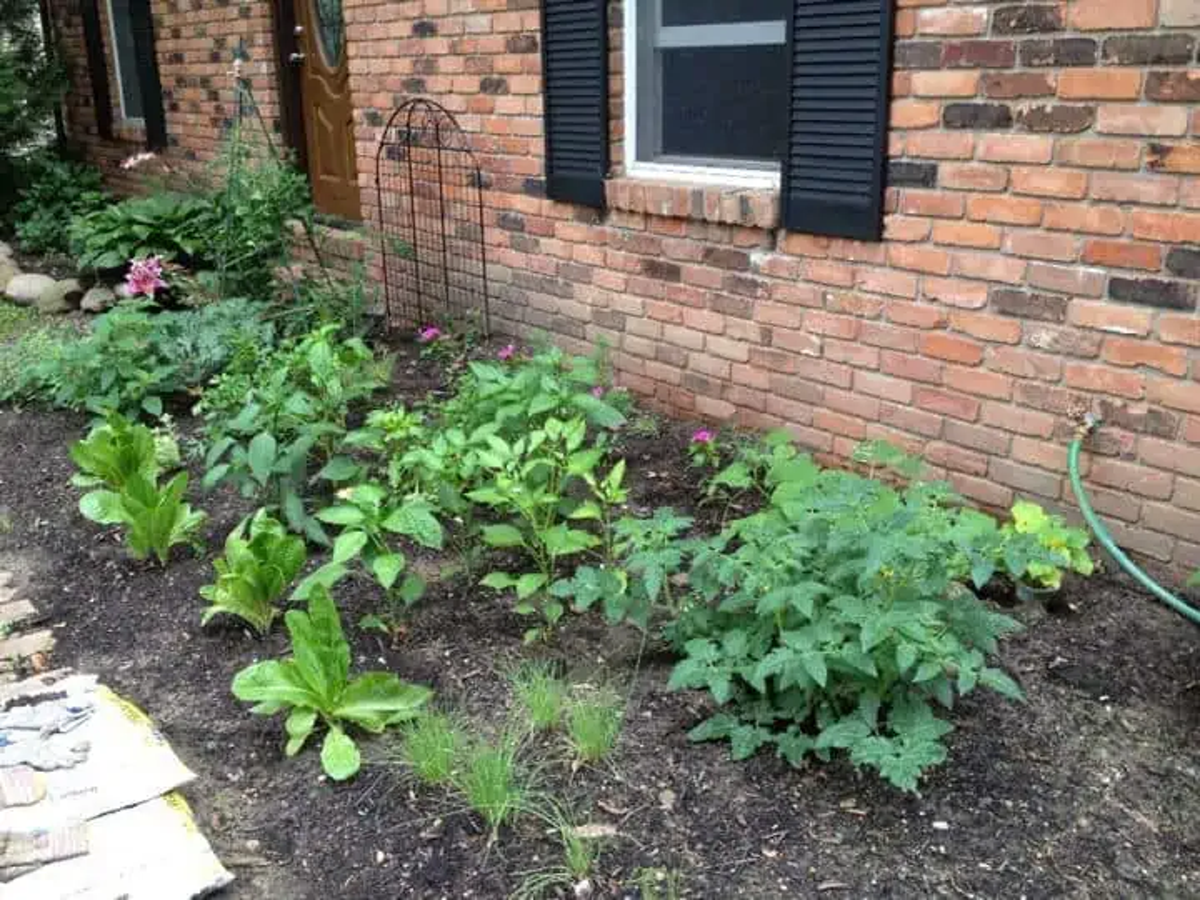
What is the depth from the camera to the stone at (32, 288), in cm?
749.2
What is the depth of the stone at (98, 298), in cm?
707.8
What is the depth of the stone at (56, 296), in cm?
732.4
